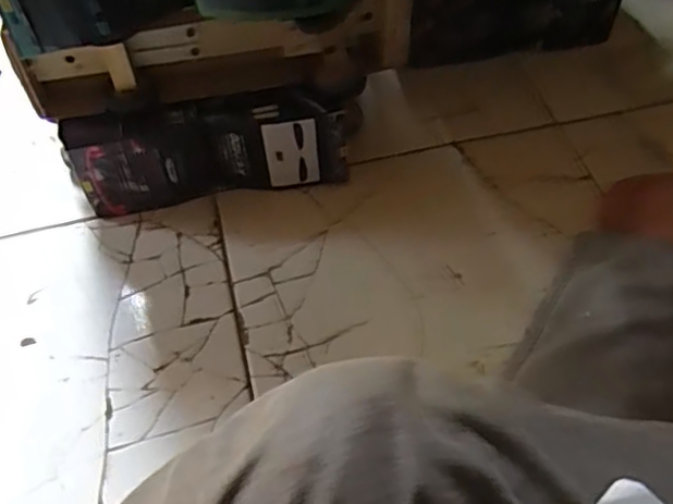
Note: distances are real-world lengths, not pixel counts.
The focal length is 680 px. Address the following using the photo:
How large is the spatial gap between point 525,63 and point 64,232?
1.854 ft

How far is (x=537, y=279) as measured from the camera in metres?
0.658

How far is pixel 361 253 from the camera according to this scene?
682mm

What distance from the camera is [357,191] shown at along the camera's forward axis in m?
0.730

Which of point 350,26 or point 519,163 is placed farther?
point 519,163

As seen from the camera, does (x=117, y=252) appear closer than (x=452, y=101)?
Yes

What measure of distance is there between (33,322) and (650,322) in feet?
1.801

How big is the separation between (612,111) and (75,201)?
2.018 feet

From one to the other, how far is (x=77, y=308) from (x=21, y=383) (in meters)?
0.082

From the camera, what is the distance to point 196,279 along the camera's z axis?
67.3 centimetres

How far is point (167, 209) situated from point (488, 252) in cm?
33.5

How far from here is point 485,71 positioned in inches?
32.26

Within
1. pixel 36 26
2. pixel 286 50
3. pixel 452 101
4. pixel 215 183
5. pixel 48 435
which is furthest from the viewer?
pixel 452 101

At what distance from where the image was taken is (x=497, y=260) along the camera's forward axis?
67.5 centimetres

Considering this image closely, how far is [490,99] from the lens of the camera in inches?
31.31

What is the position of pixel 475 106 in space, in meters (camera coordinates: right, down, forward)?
(0.162, -0.170, 0.792)

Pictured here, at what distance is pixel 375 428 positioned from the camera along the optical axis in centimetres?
33.5

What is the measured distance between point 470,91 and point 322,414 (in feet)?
1.858

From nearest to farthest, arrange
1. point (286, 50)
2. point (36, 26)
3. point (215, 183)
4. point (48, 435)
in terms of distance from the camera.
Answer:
point (36, 26)
point (48, 435)
point (286, 50)
point (215, 183)

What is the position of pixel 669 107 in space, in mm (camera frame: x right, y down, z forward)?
(389, -169, 793)

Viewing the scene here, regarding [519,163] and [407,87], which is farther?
[407,87]

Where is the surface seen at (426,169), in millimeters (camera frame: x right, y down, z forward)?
(99, -91, 751)

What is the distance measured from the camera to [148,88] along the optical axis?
65.1 cm
